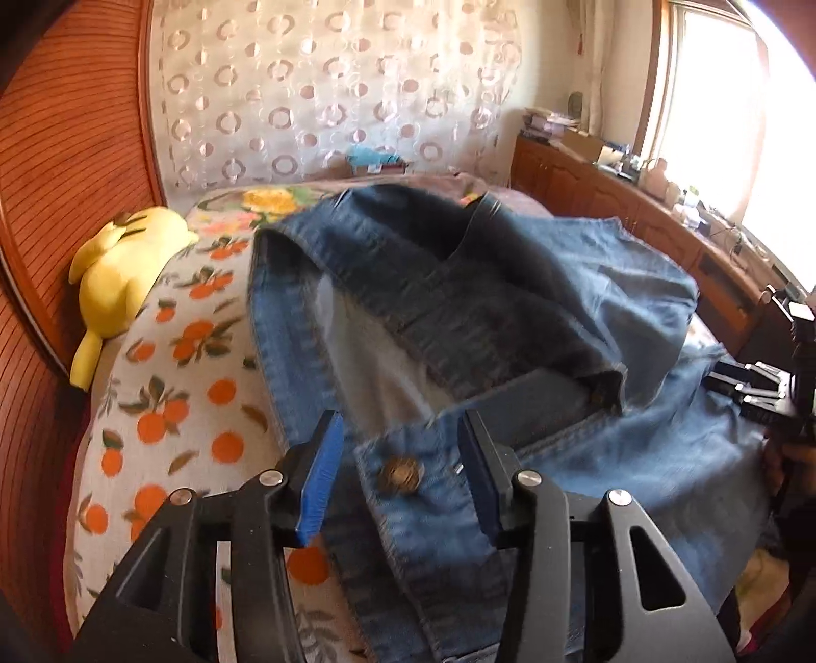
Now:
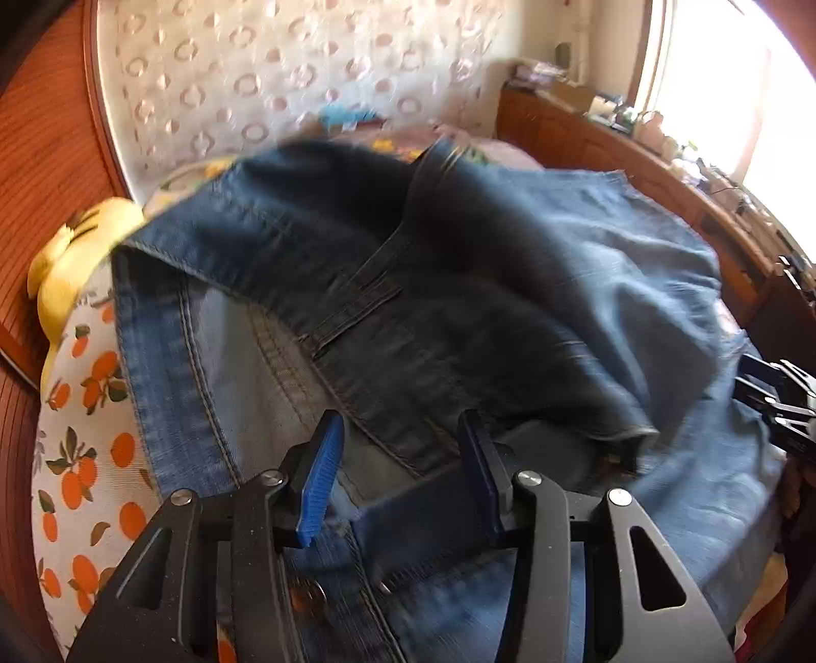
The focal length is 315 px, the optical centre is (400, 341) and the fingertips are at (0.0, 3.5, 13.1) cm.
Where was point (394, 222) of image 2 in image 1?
[453, 249]
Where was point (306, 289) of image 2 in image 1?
[387, 288]
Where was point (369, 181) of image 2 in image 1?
[434, 216]
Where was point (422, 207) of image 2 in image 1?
[474, 238]
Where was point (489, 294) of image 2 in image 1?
[517, 294]
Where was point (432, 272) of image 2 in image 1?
[478, 283]
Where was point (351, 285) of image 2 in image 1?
[421, 287]
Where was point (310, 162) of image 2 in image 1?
[396, 199]
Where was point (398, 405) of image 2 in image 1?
[458, 361]
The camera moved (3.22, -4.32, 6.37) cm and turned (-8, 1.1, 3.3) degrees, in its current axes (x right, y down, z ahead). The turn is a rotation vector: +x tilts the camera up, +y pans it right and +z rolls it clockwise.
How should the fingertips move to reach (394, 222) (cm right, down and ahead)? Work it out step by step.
Match in image 1: (453, 249)
Lens distortion: small
With the camera's turn undone = (453, 249) rotated by (8, -1.1, -3.3) degrees = (443, 196)
Parallax in x = 443 − 394 = 49 px
Pixels from centre = 443 − 400 = 43 px
Depth = (focal length × move right − pixels from centre × move ahead) / parallax = (315 × 3.22 − 43 × 6.37) / 49 = (1014.3 − 273.91) / 49 = 740.39 / 49 = 15.1 cm
Right of the camera ≈ -0.3 cm
Down from the camera ≈ -6.0 cm
Offset = (right, down, depth) − fingertips = (-0.3, -6.0, 15.1) − (0.0, 3.5, 13.1) = (-0.3, -9.5, 2.0) cm
Would closing now pinch that exact spot? no
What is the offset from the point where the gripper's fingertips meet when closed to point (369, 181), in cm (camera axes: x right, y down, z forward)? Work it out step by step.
Match in image 1: (434, 216)
Lens distortion: too large to triangulate
Depth ≈ 14.5 cm
Right of the camera ≈ -1.6 cm
Down from the camera ≈ -8.2 cm
Offset = (right, down, depth) − fingertips = (-1.6, -8.2, 14.5) − (0.0, 3.5, 13.1) = (-1.6, -11.7, 1.4) cm
Would closing now pinch that exact spot? no
